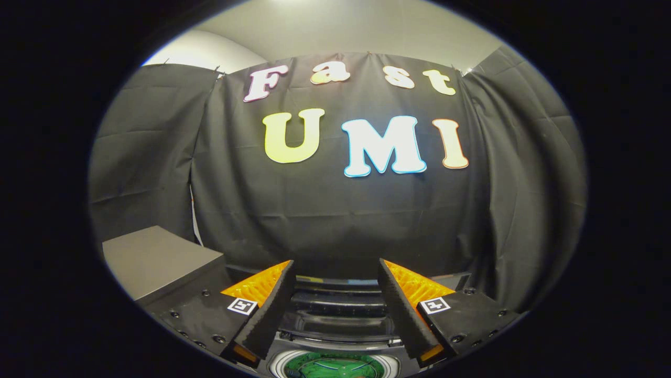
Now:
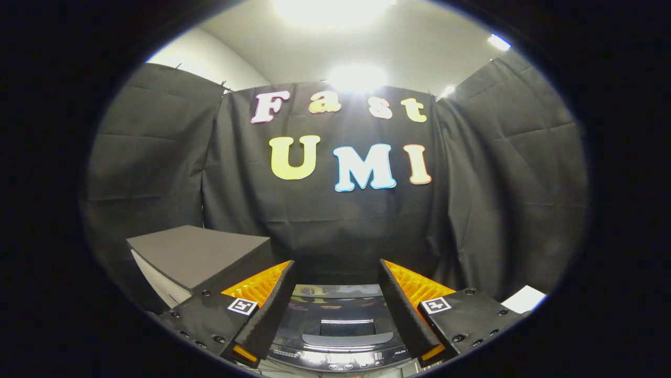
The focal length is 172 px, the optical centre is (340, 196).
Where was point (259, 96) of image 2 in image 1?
[253, 74]
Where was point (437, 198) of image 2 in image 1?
[473, 188]
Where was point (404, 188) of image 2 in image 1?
[436, 173]
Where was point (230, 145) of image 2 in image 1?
[221, 128]
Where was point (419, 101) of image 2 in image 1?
[443, 73]
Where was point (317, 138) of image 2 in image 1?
[321, 111]
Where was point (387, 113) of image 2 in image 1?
[408, 82]
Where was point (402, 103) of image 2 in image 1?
[425, 73]
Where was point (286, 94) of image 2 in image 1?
[284, 68]
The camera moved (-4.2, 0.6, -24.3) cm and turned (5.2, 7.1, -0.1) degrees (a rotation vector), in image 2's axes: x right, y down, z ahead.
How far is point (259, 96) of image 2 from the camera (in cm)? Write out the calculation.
In image 1: (253, 74)
Lens distortion: too large to triangulate
Depth by eye ≈ 99.5 cm
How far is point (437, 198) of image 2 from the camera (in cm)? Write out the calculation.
In image 1: (473, 188)
Lens distortion: too large to triangulate
Depth by eye ≈ 98.7 cm
